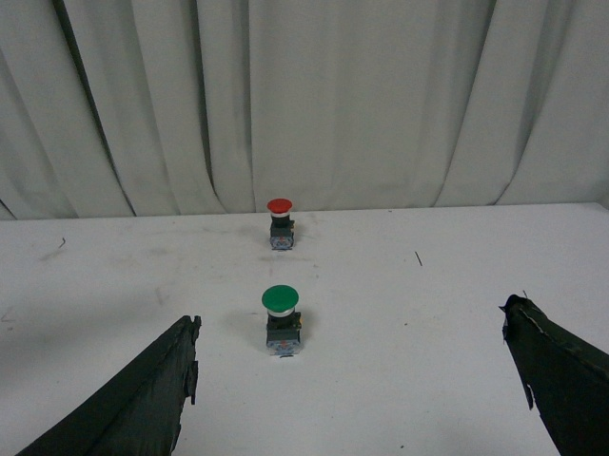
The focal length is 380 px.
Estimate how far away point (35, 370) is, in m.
0.416
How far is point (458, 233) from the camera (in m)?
0.636
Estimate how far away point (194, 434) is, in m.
0.348
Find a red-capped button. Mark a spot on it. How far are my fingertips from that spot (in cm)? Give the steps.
Where the fingertips would meet: at (334, 317), depth: about 10.0 cm
Red-capped button: at (278, 206), depth: about 57.5 cm
Forward = object depth - fingertip depth = 57.5 - 10.0 = 47.5 cm
Right of the fingertips: about -4.8 cm
Down from the fingertips: about -6.2 cm
Total distance = sqrt(forward^2 + right^2 + down^2) = sqrt(47.5^2 + (-4.8)^2 + (-6.2)^2) = 48.1 cm
